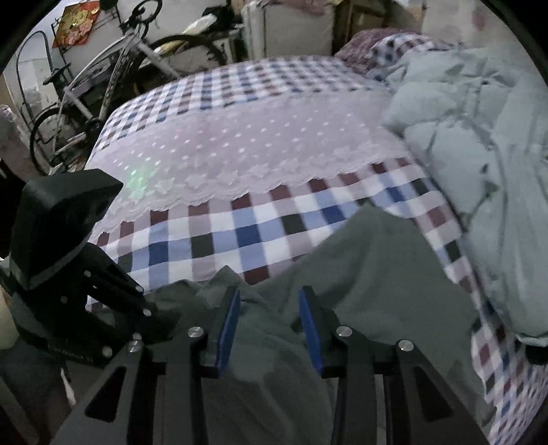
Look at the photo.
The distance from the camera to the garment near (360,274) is 18 cm.
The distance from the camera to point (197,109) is 34 cm.
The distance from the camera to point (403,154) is 26 cm.
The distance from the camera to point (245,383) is 13 cm.
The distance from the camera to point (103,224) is 22 cm.
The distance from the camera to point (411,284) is 17 cm.
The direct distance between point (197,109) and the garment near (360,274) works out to 40 cm.
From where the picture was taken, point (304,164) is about 27 cm away.
